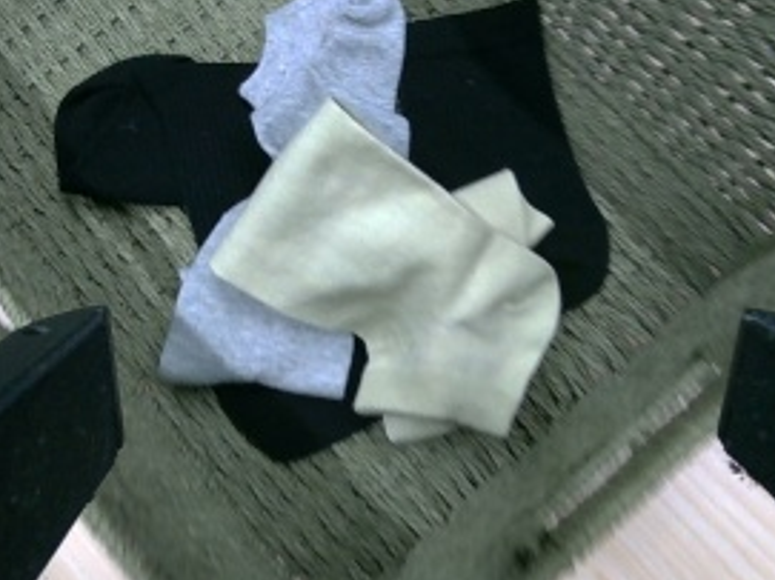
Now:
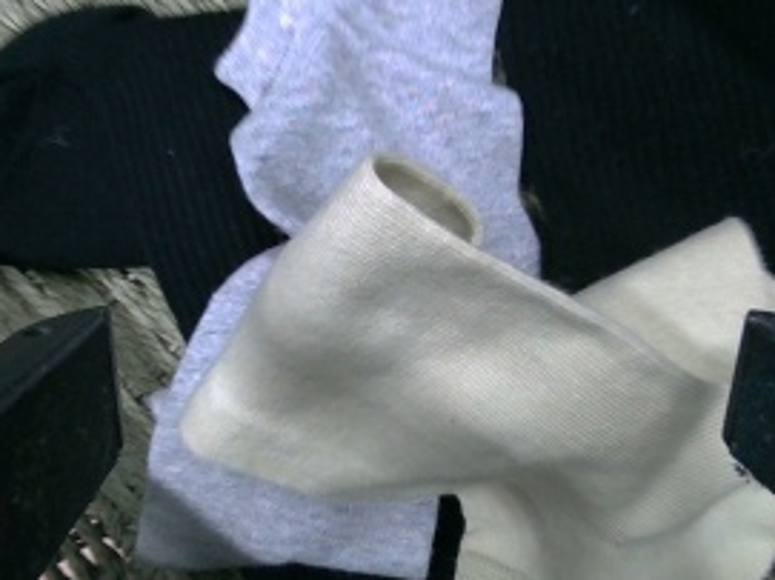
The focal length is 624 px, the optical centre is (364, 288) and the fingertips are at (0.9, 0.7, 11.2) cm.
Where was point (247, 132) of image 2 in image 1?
[259, 113]
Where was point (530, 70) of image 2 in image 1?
[414, 107]
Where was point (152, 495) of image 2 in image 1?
[175, 327]
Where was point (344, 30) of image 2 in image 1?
[314, 73]
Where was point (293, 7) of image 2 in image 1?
[286, 60]
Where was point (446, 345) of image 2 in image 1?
[360, 199]
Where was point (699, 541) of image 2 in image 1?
[495, 340]
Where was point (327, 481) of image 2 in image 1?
[291, 295]
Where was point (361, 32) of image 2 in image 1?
[323, 77]
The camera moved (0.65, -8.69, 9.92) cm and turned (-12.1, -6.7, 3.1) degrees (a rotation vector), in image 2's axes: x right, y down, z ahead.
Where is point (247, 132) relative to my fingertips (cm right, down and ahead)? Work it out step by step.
In image 1: (259, 113)
Lens distortion: small
With the camera's turn undone = (259, 113) rotated by (12.1, 6.7, -3.1) degrees = (314, -32)
Parallax in y = -32 - 132 = -164 px
Pixels from centre = -32 - 288 = -320 px
Depth = (focal length * move down - pixels from centre * move ahead) / parallax = (624 * (-8.69) - (-320) * 9.92) / (-164) = (-5422.56 - (-3174.4)) / (-164) = -2248.16 / (-164) = 13.7 cm
Right of the camera = (x - centre x) * depth / focal length = (247 - 364) * 13.7 / 624 = -2.6 cm
Down from the camera = (y - centre y) * depth / focal length = (132 - 288) * 13.7 / 624 = -3.4 cm
From the fingertips = (right, down, depth) - fingertips = (-2.6, -3.4, 13.7) - (0.9, 0.7, 11.2) = (-3.5, -4.1, 2.5) cm
If I closed now, would that point be between the fingertips? no
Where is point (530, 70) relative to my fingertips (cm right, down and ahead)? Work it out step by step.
In image 1: (414, 107)
Lens distortion: small
With the camera's turn undone = (414, 107) rotated by (12.1, 6.7, -3.1) degrees = (482, -57)
Parallax in y = -57 - 70 = -127 px
Pixels from centre = -57 - 288 = -345 px
Depth = (focal length * move down - pixels from centre * move ahead) / parallax = (624 * (-8.69) - (-345) * 9.92) / (-127) = (-5422.56 - (-3422.4)) / (-127) = -2000.16 / (-127) = 15.7 cm
Right of the camera = (x - centre x) * depth / focal length = (530 - 364) * 15.7 / 624 = 4.2 cm
Down from the camera = (y - centre y) * depth / focal length = (70 - 288) * 15.7 / 624 = -5.5 cm
From the fingertips = (right, down, depth) - fingertips = (4.2, -5.5, 15.7) - (0.9, 0.7, 11.2) = (3.3, -6.2, 4.5) cm
If I closed now, would that point be between the fingertips? no
